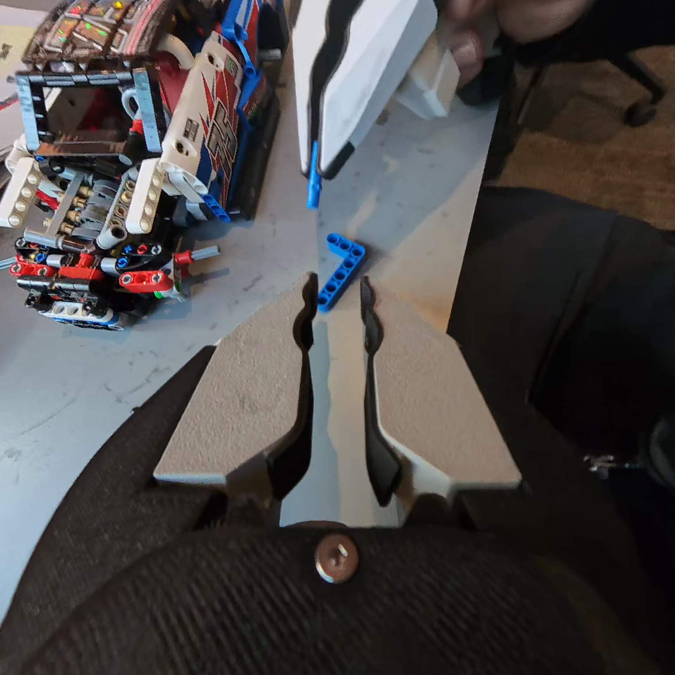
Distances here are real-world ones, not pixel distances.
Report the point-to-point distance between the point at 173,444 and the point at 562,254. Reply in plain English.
The vector from the point at 173,444 to the point at 562,254 has a length of 29.3 cm.
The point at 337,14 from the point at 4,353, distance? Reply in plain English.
The Euclidean distance from the point at 337,14 to the point at 4,353 measures 23.8 cm.
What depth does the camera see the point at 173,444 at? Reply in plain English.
In this image, the depth of the point at 173,444 is roughly 7.2 cm.
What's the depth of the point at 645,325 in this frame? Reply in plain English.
The z-distance from the camera to the point at 645,325 is 17.8 cm.
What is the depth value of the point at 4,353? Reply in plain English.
The point at 4,353 sits 19.8 cm from the camera.
